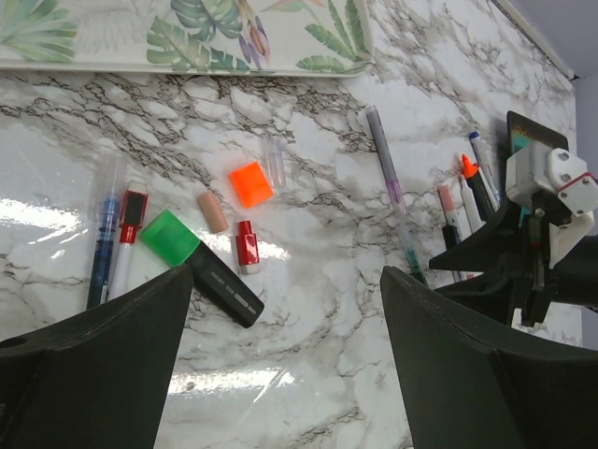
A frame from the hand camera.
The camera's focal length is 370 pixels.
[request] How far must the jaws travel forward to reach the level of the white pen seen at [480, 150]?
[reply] around 13 inches
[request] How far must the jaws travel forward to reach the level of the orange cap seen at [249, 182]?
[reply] around 5 inches
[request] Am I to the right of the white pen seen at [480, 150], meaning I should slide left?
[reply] no
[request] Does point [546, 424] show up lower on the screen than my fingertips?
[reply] yes
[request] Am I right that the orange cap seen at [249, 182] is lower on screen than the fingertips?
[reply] no
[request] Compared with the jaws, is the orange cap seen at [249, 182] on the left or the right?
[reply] left
